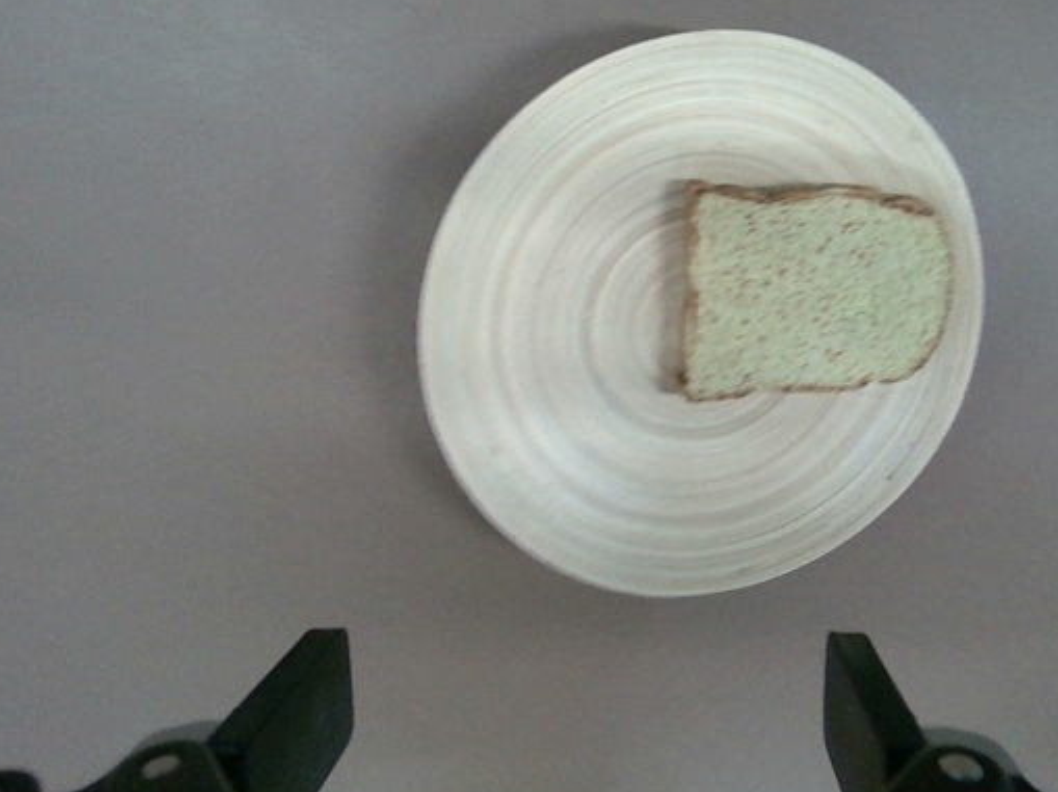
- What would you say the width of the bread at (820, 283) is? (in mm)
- Approx. 142 mm.
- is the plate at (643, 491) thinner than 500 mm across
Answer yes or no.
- Yes.
